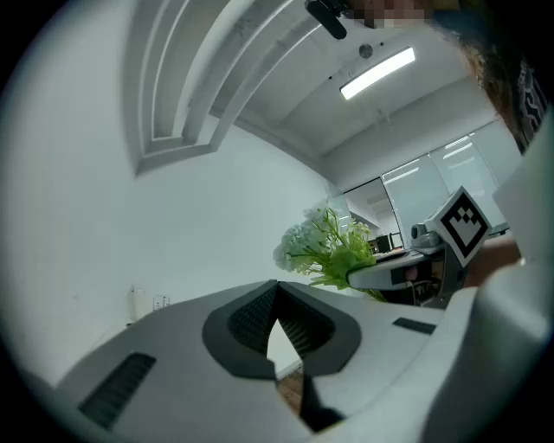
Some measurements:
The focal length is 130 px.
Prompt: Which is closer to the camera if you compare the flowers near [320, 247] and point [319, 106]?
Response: The flowers near [320, 247]

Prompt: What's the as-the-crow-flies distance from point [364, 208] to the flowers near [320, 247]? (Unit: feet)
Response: 17.8 feet

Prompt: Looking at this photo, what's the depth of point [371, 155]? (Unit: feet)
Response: 7.4 feet

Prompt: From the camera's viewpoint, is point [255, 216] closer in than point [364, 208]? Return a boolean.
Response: True

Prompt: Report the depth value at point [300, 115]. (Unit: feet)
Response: 7.1 feet

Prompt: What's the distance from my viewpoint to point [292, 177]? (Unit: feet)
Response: 5.3 feet

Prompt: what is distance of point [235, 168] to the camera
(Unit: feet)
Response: 3.6 feet

